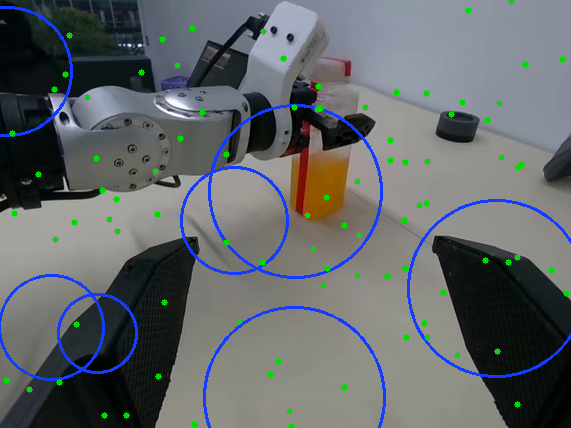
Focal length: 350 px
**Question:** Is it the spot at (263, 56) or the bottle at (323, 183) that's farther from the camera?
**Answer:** Farther: the bottle at (323, 183)

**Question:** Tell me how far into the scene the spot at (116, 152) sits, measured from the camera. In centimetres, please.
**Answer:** Its depth is about 22.3 cm.

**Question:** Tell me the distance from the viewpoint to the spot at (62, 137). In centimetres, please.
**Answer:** Roughly 20.5 cm from the viewpoint.

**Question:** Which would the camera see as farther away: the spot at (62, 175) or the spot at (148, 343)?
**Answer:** The spot at (62, 175) is the farther one.

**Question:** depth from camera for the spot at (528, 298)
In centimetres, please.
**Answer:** 6.6 cm or so.

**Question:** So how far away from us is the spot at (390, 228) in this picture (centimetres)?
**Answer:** It's about 38.8 cm away.

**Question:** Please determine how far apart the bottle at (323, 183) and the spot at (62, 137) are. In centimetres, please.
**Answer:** Roughly 24.9 cm in a straight line.

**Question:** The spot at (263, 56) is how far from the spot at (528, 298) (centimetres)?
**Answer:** Straight line: 26.7 cm.

